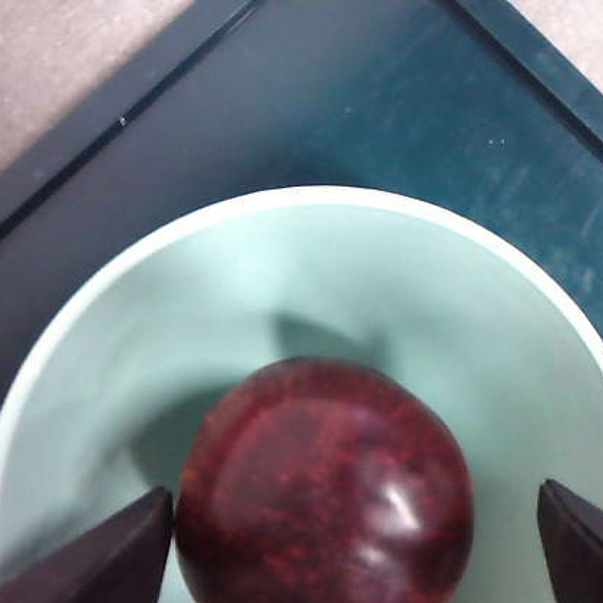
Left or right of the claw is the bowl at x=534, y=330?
right
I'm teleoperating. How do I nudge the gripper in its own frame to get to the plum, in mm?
1 to the left / 8 up / 10 back
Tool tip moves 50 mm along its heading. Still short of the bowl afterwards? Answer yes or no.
No
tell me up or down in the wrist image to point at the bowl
up
